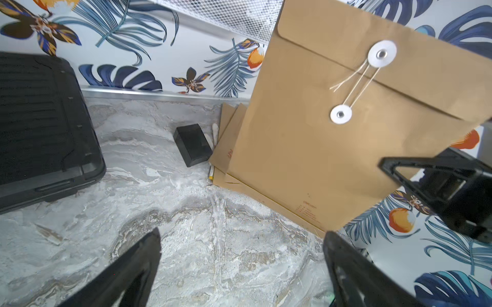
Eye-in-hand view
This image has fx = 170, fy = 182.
Would a 0.1 m slot accommodate the small black box @ <190, 140> widthwise? Answer: yes
What's the depth to the small black box @ <190, 140>? [metres] Number only. Answer: 0.478
